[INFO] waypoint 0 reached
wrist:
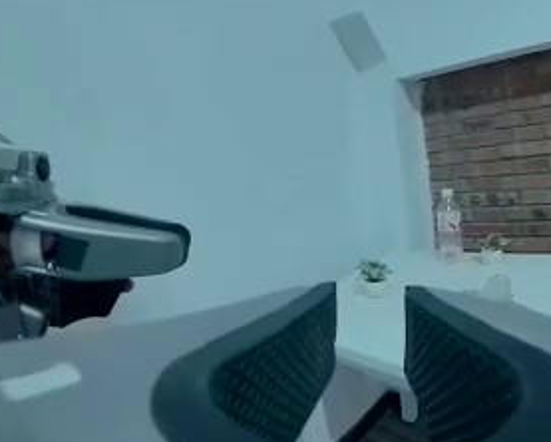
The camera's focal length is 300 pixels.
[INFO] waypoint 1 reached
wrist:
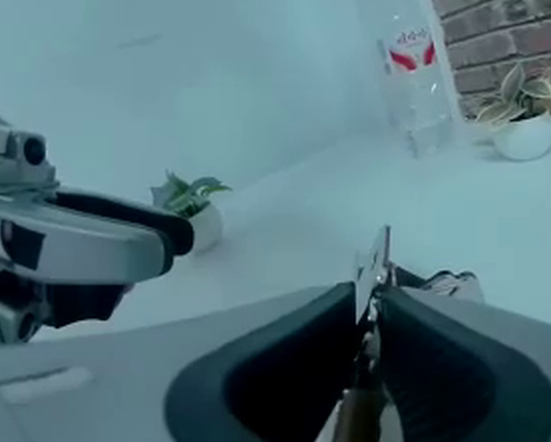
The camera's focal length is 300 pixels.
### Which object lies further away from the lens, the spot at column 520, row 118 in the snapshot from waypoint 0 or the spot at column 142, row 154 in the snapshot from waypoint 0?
the spot at column 520, row 118 in the snapshot from waypoint 0

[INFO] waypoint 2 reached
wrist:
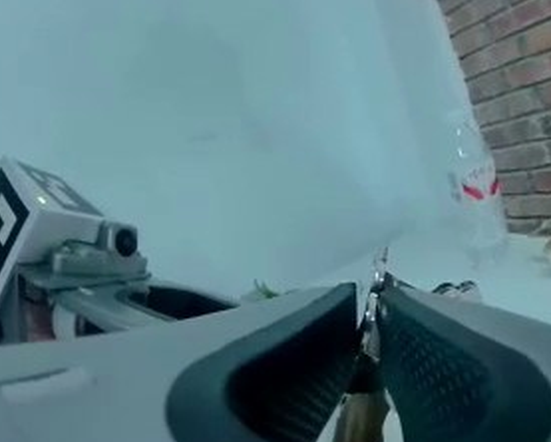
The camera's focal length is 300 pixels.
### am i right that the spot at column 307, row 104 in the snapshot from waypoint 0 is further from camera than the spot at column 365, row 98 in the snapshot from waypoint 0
no

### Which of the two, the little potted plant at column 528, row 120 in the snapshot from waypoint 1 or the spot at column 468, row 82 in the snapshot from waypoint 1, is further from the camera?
the spot at column 468, row 82 in the snapshot from waypoint 1

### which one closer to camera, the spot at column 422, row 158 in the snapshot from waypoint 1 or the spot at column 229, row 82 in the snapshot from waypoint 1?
the spot at column 422, row 158 in the snapshot from waypoint 1

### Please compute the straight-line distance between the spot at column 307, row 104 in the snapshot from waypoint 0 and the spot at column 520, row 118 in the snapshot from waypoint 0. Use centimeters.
~75.5 centimetres

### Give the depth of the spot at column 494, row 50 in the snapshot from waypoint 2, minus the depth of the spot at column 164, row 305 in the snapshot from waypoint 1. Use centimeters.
15.8 centimetres

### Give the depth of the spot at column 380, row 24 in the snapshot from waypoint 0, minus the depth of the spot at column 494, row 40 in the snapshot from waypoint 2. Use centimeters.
45.4 centimetres

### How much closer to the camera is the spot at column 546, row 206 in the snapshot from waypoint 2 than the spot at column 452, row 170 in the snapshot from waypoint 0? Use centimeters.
52.5 centimetres

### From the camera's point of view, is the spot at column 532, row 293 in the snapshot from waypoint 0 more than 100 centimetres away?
no

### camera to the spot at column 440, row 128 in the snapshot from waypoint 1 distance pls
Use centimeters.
~29.1 centimetres

